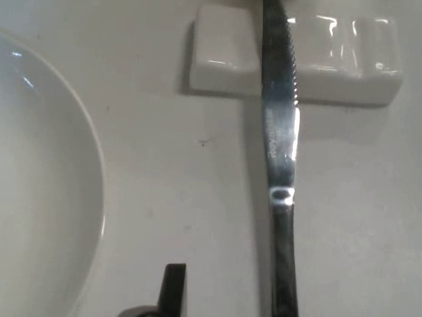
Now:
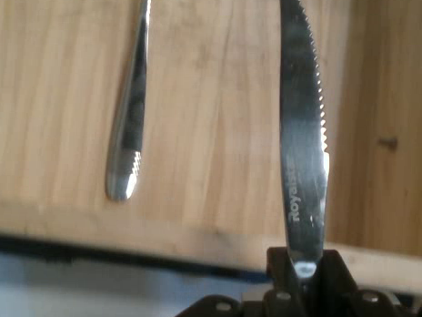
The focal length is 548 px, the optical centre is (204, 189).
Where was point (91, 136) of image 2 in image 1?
out of view
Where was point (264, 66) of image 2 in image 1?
out of view
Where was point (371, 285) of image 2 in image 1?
out of view
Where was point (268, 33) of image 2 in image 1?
out of view
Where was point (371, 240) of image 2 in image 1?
out of view
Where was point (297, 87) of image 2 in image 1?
moved
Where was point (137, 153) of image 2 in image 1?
out of view
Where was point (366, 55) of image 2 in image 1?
out of view
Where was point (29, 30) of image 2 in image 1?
out of view
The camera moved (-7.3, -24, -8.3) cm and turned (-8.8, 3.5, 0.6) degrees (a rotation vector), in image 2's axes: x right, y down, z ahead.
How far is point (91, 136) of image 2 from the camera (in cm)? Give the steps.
Match in image 1: out of view, so can't triangulate
Estimated depth ≈ 35.0 cm
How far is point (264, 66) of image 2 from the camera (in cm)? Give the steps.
Match in image 1: out of view, so can't triangulate
Estimated depth ≈ 37.0 cm
